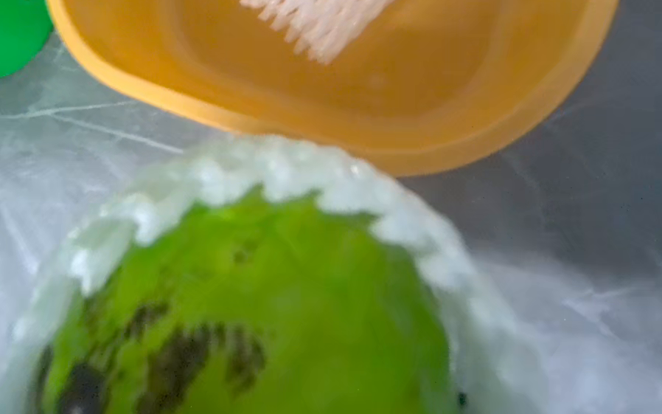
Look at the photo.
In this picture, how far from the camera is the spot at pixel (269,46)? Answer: approx. 7.6 inches
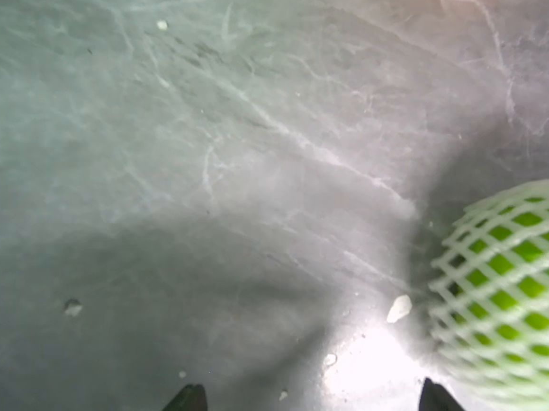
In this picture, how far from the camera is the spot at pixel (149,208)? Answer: approx. 4.5 inches
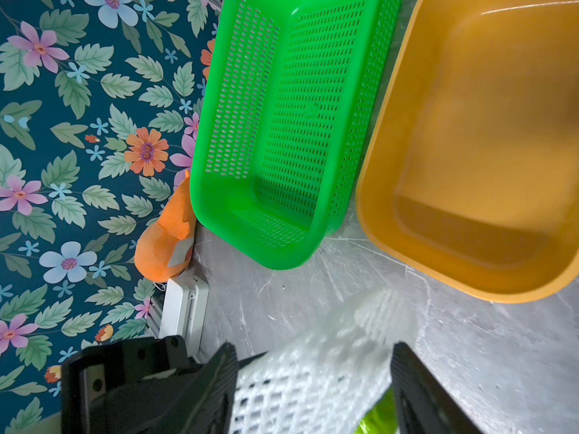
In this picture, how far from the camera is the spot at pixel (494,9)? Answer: approx. 8.7 inches
